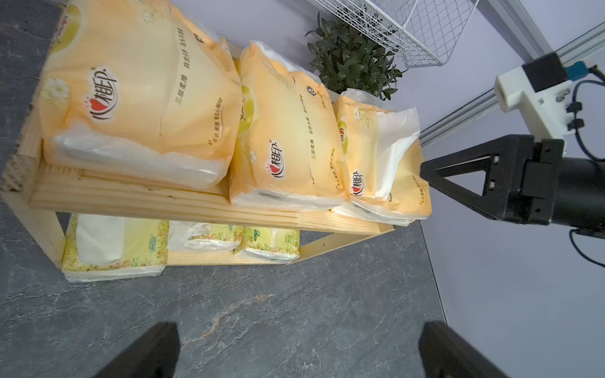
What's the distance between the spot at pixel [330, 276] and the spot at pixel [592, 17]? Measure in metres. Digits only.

0.740

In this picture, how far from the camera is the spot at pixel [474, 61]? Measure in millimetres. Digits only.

641

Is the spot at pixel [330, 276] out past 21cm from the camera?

yes

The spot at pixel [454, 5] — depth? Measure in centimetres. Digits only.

48.6

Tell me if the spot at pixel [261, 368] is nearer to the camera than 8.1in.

no

